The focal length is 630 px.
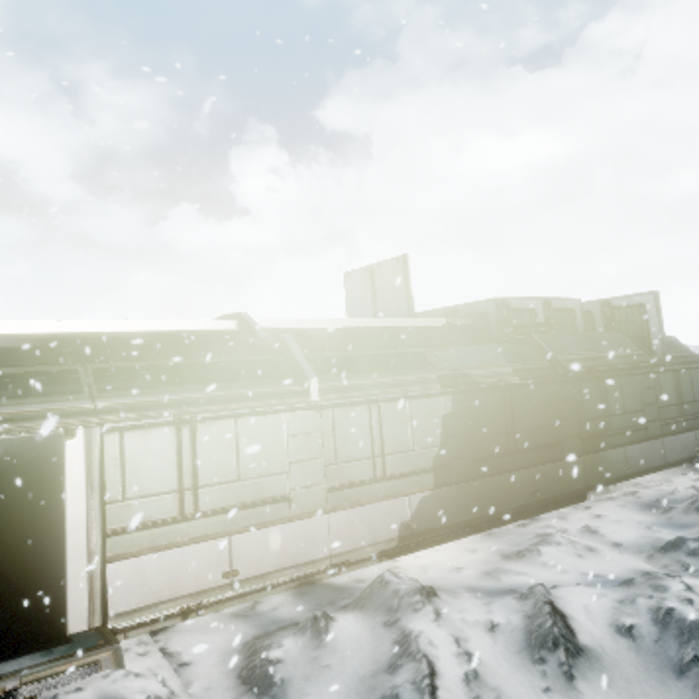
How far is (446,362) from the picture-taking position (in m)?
14.0

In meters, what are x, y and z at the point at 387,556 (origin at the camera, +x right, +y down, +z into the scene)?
(0.69, 3.68, 11.70)

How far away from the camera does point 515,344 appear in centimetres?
1589

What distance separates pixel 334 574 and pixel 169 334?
5.50m

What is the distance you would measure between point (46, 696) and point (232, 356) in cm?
627

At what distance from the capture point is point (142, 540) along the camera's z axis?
9269 millimetres

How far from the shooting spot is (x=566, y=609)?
346 inches

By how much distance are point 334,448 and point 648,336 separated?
12.0m

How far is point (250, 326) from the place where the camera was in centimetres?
1326

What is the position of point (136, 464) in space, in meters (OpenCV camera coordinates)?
(-3.06, 1.62, 9.28)

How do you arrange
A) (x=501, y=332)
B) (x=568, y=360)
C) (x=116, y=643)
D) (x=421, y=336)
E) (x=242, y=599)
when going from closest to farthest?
(x=116, y=643)
(x=242, y=599)
(x=568, y=360)
(x=421, y=336)
(x=501, y=332)

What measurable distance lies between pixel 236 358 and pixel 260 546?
326 cm

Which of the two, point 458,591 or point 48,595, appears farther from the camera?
point 458,591

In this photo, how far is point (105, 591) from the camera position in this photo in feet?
29.7

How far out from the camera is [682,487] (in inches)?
639

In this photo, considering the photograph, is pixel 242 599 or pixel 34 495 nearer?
pixel 34 495

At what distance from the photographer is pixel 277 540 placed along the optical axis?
10.5 m

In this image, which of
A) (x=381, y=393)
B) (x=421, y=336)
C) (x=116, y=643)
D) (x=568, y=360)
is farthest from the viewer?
(x=421, y=336)

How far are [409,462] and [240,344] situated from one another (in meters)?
4.13

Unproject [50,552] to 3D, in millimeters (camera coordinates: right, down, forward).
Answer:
(-3989, 2675, 8731)

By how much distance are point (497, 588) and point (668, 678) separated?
8.70 ft

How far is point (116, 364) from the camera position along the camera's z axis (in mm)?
10322

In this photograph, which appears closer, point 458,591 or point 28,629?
point 28,629
